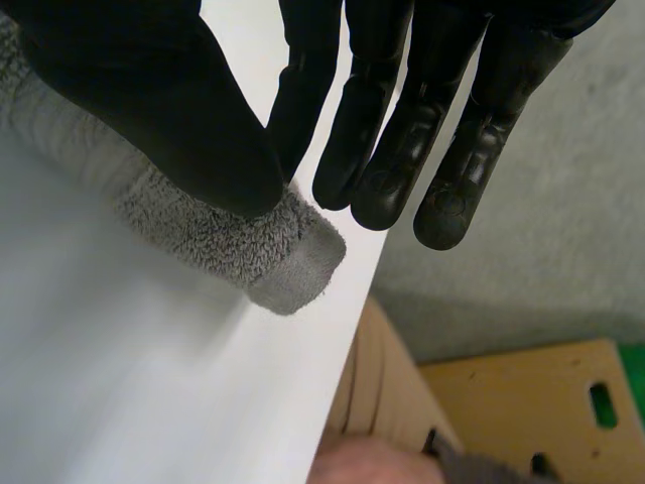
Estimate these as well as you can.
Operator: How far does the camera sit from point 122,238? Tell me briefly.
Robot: 26.8 centimetres, roughly.
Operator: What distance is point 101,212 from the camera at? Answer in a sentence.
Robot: Its depth is about 26.0 centimetres.
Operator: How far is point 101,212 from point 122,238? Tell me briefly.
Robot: Looks like 2.2 centimetres.
